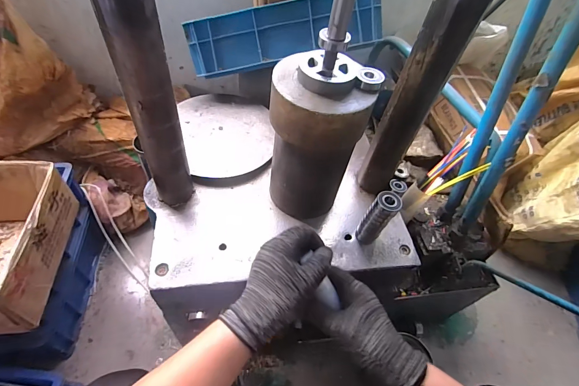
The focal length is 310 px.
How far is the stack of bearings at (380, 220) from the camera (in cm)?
53.8
